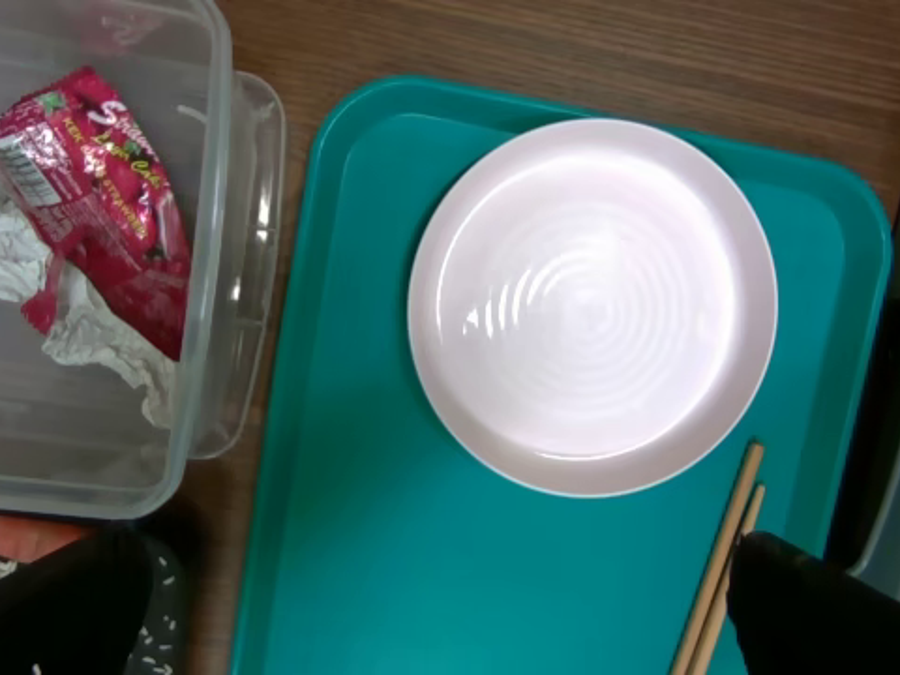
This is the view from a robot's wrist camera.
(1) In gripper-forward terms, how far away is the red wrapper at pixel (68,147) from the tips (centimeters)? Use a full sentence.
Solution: The along-axis distance from the fingertips to the red wrapper at pixel (68,147) works out to 21.0 centimeters.
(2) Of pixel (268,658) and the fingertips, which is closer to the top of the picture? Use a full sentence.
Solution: The fingertips are nearer the top of the picture than pixel (268,658).
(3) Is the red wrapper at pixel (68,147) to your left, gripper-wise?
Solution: Yep.
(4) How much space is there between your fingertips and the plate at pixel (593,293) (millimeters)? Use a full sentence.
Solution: Distance from the claw tips to the plate at pixel (593,293) is estimated at 241 millimeters.
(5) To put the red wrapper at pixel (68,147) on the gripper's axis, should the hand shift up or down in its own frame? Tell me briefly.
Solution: You'd move up.
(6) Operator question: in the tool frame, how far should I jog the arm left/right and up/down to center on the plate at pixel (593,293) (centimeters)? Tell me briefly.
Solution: Shift 7.8 centimeters to the right and 4.5 centimeters down.
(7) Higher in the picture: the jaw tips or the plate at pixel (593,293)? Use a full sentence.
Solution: In the picture, the plate at pixel (593,293) appears higher than the jaw tips.
